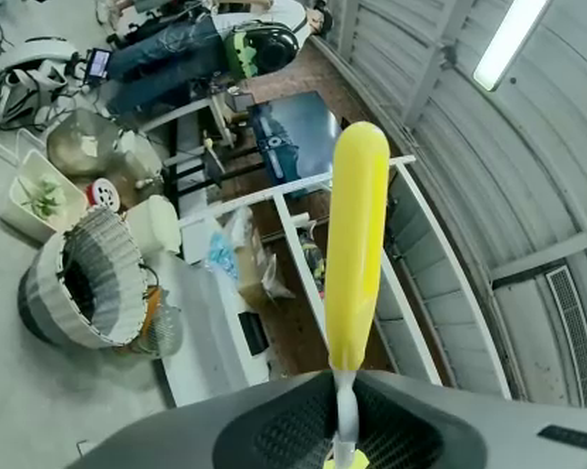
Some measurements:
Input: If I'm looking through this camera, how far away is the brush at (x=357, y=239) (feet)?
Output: 0.3
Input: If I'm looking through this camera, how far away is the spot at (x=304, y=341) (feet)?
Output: 5.1
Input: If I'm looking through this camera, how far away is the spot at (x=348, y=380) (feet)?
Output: 0.3
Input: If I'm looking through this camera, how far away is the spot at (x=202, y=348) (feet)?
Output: 4.4
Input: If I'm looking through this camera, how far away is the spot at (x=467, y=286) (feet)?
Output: 3.2
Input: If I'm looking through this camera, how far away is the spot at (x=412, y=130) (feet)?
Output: 8.0
